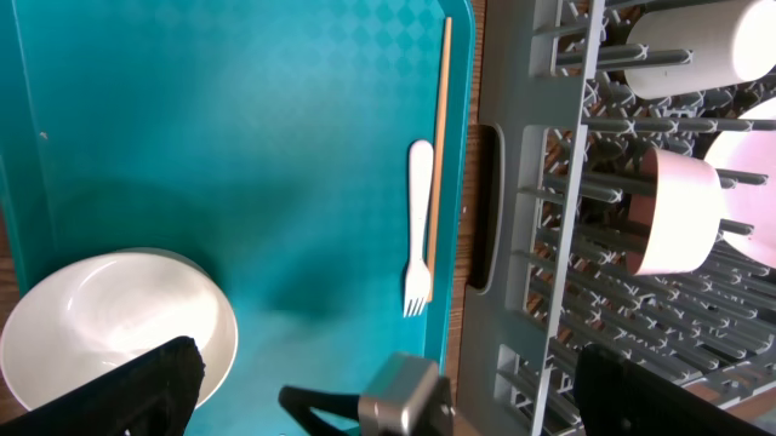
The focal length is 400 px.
How much should the claw move across and up or down to aim at the chopstick near <449, 19> (meters)?
0.047 to the right; 0.077 up
In gripper-forward terms, how far away is the white bowl near <123, 302> from the tips (meters)? Just the number.
0.140
So is the white fork near <421, 151> left of the fingers, or right of them?
right
hmm, the pink bowl near <680, 213>... left of my hand or right?
right
Operator check: the white bowl near <123, 302> left or right of TCP?
left
Robot, how far forward along the approach axis is the chopstick near <449, 19> from your fingertips (meters)? Just the number.
0.271
